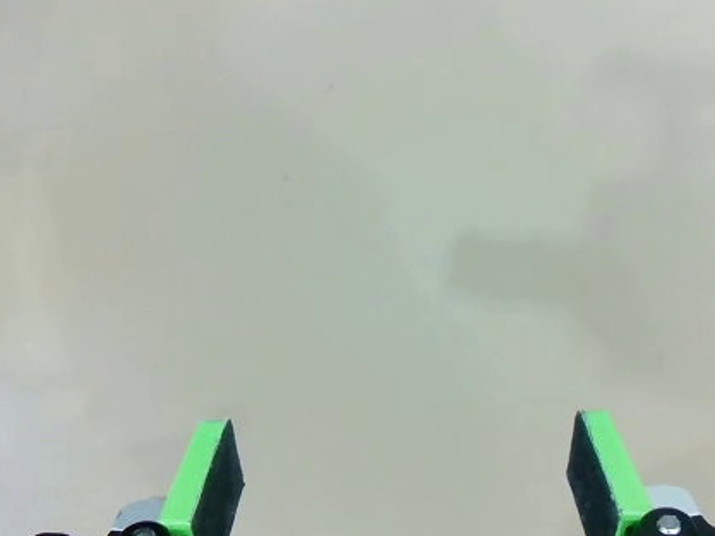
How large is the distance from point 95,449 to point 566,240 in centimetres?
37.8

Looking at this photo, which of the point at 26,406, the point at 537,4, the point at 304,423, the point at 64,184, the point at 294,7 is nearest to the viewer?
the point at 537,4

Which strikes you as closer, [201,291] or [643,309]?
[643,309]

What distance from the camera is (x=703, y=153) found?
1.009 feet

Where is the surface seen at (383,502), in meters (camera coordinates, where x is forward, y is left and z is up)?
(0.386, -0.015, -0.153)

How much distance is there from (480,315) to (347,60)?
0.557ft

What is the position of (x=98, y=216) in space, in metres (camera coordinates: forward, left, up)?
(0.417, 0.185, 0.036)

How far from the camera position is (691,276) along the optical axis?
318mm

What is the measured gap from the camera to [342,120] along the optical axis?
36.1 cm

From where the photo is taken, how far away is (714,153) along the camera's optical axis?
306 millimetres

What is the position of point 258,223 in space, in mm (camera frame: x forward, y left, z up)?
(384, 62, 28)

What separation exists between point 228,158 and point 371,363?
6.14 inches

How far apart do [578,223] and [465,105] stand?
9.3 centimetres

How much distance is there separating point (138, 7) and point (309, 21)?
13.2cm

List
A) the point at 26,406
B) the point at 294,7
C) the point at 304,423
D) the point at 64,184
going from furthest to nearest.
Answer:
the point at 26,406, the point at 64,184, the point at 304,423, the point at 294,7

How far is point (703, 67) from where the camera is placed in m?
0.301

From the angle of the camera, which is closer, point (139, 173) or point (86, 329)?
point (139, 173)

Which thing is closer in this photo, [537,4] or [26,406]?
[537,4]

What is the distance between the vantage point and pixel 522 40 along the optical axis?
0.327m

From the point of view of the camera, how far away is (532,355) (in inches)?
13.72

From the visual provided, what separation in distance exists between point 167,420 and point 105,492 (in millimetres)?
102

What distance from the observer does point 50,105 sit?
1.373 feet

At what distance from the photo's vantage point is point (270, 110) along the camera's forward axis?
37.2 centimetres
